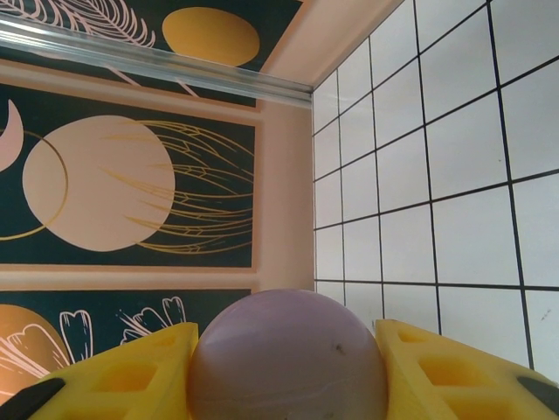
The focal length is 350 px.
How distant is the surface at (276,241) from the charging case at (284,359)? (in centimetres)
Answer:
66.4 centimetres
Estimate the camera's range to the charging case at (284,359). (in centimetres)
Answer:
7.6 centimetres
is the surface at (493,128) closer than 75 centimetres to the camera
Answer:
yes
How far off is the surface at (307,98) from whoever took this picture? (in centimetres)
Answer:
80.4 centimetres
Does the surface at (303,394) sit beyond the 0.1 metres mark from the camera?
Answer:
no
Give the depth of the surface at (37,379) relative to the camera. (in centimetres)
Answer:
54.9 centimetres
